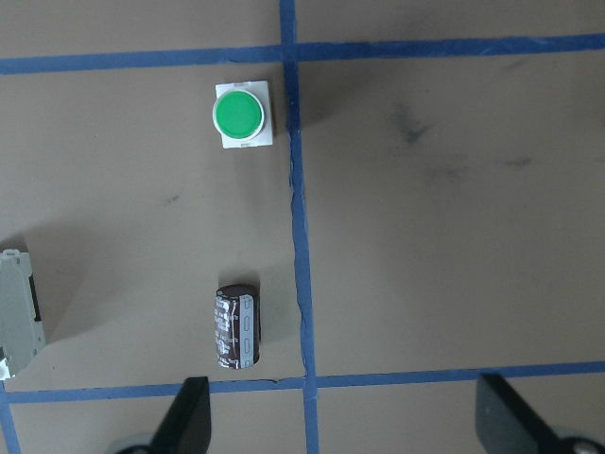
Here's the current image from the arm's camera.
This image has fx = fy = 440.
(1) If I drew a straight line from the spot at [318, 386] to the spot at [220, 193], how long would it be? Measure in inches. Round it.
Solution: About 6 in apart.
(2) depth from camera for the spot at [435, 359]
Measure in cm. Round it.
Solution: It's 33 cm away.
